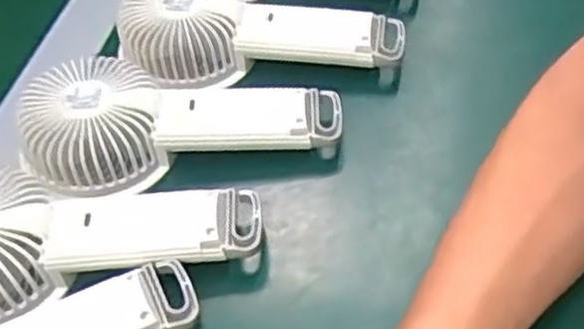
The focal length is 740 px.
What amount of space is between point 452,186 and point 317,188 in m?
0.08

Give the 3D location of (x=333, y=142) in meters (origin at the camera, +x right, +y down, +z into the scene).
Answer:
(0.024, -0.013, 0.428)

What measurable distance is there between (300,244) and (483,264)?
0.379ft

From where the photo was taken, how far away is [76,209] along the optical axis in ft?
1.26

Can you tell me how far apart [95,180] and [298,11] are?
0.16 meters

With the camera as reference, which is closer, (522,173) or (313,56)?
(522,173)

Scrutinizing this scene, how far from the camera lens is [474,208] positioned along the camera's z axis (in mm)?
352

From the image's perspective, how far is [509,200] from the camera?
343mm

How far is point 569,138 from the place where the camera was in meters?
0.34

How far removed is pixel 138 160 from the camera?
42.5cm

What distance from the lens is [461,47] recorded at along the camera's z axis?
498 millimetres

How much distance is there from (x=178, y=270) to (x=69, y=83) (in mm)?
130

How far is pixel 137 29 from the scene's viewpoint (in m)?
0.46

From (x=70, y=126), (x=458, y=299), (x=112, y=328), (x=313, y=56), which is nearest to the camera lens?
(x=458, y=299)

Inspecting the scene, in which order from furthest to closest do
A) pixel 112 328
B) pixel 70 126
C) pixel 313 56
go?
pixel 313 56 → pixel 70 126 → pixel 112 328

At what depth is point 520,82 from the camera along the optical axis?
0.48 meters

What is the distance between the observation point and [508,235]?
0.33m

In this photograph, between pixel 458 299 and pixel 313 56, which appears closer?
pixel 458 299

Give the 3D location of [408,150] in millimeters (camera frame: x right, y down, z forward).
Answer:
(70, -9, 440)

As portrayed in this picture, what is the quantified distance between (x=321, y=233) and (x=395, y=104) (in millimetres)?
107

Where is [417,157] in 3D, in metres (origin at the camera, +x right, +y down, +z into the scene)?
(0.075, -0.005, 0.437)

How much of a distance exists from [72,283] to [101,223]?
36mm

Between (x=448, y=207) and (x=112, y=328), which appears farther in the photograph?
(x=448, y=207)
